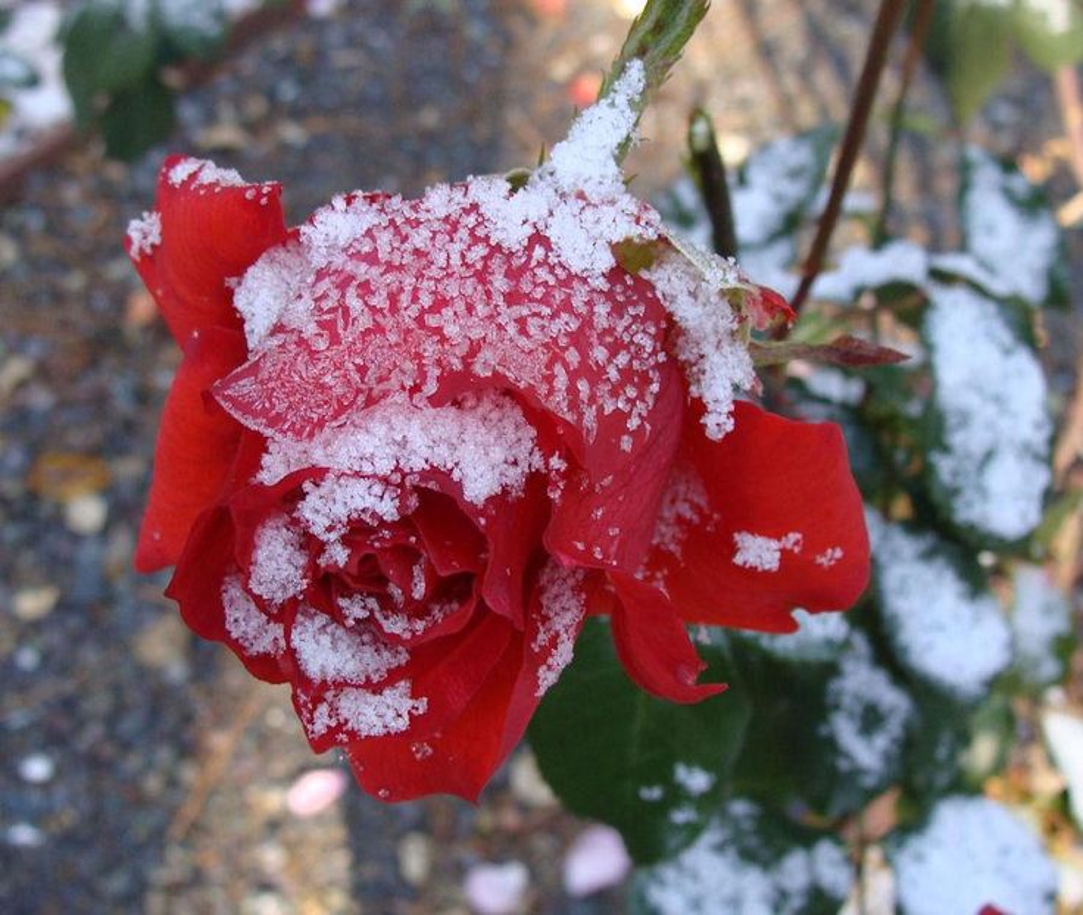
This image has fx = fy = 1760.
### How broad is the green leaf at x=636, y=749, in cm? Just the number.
3.5

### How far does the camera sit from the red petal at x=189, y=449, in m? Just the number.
0.227

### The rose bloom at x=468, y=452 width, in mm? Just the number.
90

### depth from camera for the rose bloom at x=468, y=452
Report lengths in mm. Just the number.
205

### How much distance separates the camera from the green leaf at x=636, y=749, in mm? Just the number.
286

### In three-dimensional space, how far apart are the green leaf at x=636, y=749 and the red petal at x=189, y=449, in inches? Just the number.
3.9

